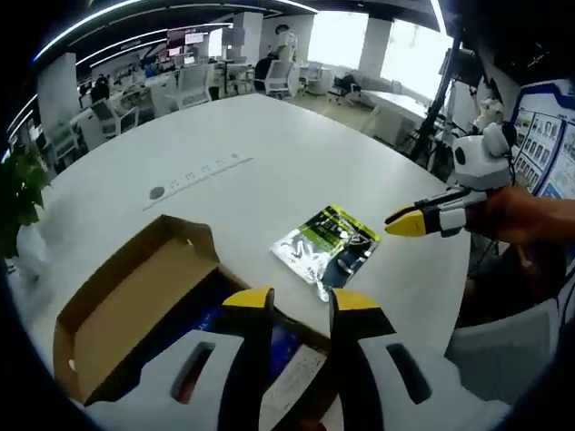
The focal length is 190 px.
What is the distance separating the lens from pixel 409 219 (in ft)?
0.592

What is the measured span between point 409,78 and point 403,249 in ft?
15.910

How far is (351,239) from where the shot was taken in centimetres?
31.4

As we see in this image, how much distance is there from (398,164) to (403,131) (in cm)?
224.3

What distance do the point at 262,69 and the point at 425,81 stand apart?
11.778ft

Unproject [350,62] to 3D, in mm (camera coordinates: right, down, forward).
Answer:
(1544, -3881, 3541)

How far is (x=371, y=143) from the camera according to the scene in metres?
0.603

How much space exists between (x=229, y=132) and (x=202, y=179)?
249 millimetres

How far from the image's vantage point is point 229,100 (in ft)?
2.709

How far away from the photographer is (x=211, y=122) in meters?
0.613

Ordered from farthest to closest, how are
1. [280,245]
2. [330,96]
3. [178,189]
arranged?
[330,96] > [178,189] > [280,245]

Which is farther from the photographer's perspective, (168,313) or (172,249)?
(172,249)

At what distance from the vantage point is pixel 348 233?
32.3 centimetres

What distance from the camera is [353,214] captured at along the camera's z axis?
357 mm

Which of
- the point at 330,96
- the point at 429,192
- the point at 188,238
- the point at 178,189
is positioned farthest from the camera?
the point at 330,96

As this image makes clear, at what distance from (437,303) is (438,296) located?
0.015 metres

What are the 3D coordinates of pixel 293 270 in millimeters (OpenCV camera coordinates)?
(9, 80, 270)

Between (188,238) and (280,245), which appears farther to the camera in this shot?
(280,245)

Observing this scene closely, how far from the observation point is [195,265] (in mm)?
182

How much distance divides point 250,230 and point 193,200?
136 millimetres

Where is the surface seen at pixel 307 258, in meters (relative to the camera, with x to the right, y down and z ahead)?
(0.030, 0.065, 0.286)

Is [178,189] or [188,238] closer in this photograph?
[188,238]

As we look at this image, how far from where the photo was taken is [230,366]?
0.049 meters
